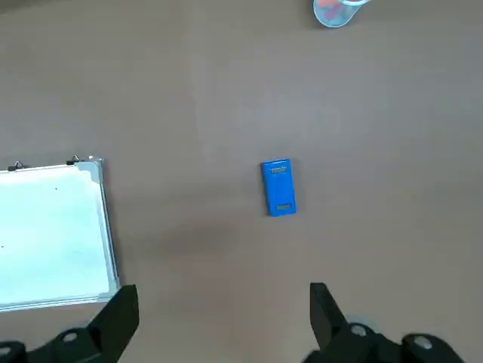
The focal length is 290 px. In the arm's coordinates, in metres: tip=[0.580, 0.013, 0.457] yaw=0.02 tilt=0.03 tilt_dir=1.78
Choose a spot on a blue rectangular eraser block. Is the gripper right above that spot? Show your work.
Blue rectangular eraser block: at (277, 170)
Going straight down, the gripper lands at: (240, 189)
Offset right in the image ~ 0.073 m
Offset up in the image ~ 0.040 m
Image right, in the arm's axes = (cos(yaw), sin(yaw)) = (cos(0.02), sin(0.02)) = (1.000, 0.020)
Image up, in the arm's axes = (-sin(yaw), cos(yaw)) = (-0.020, 1.000)
Move = offset right * image right + offset up * image up = 0.073 * (1.000, 0.020) + 0.040 * (-0.020, 1.000) = (0.072, 0.041) m
New position = tip + move = (0.580, 0.013) + (0.072, 0.041) = (0.652, 0.054) m
Distance to move = sqrt(0.072**2 + 0.041**2) = 0.083 m
Lined up (within 0.02 m)? 0.083 >= 0.02, so no
